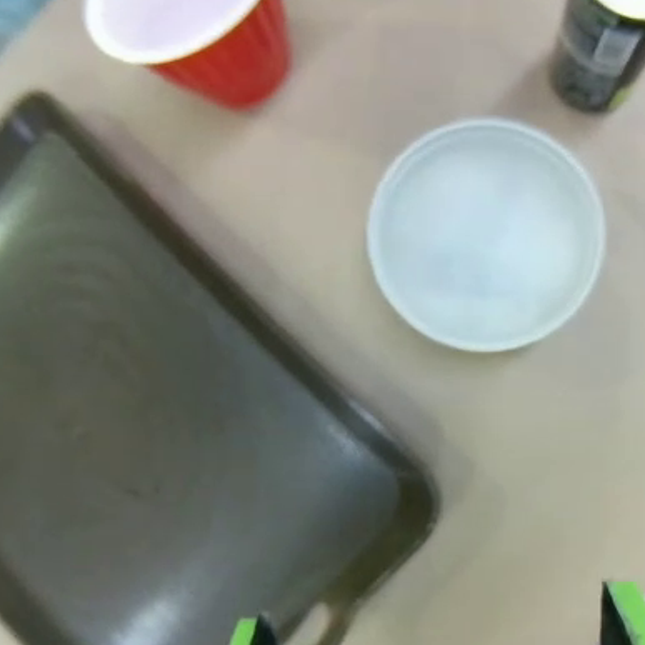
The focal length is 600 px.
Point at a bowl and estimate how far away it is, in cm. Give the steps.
Location: (489, 230)
Edge pixels: (402, 152), (569, 319)
Span in the image = sqrt((569 - 402)^2 + (319 - 152)^2) = 236 px
True span: about 12.8 cm
Distance from the camera = focal length * true span / span in the image = 600 * 12.8 / 236 = 32.5 cm
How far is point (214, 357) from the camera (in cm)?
31.7
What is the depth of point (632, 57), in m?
0.25
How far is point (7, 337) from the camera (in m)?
0.30
